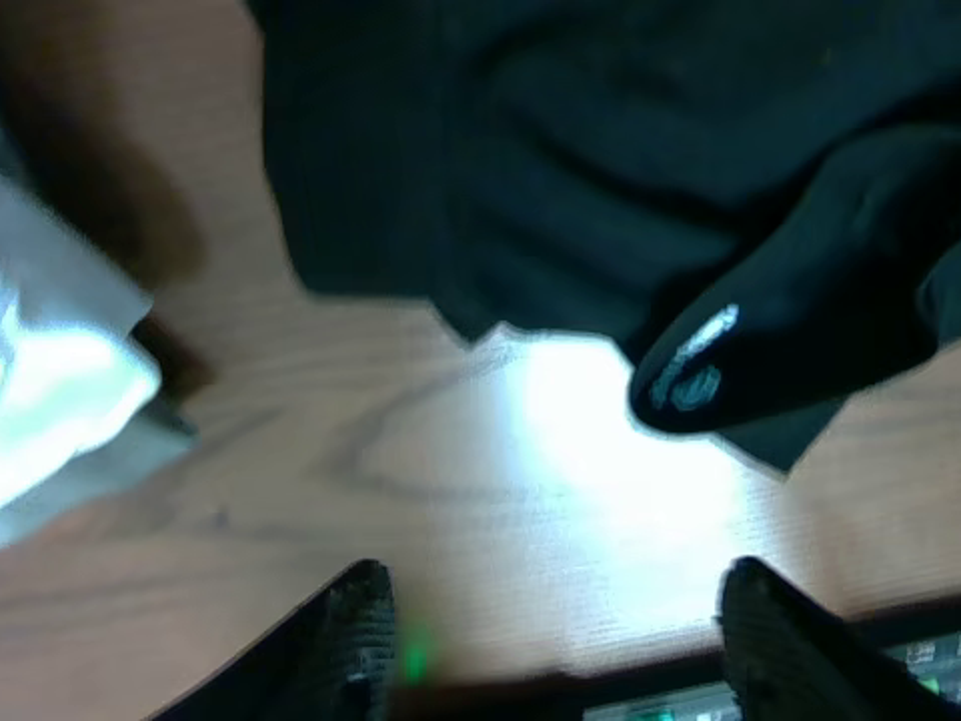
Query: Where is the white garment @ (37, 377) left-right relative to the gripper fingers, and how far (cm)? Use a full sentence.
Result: The horizontal offset in the image from the tool tip to the white garment @ (37, 377) is 14.3 cm to the left.
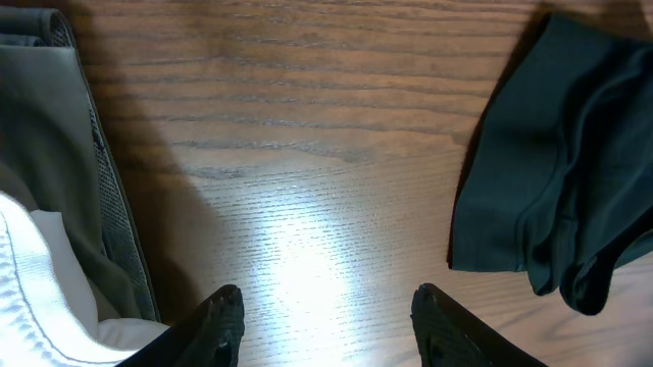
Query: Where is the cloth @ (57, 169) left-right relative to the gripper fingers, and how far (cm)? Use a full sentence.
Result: The horizontal offset in the image from the tool tip to the cloth @ (57, 169) is 12.6 cm to the left.
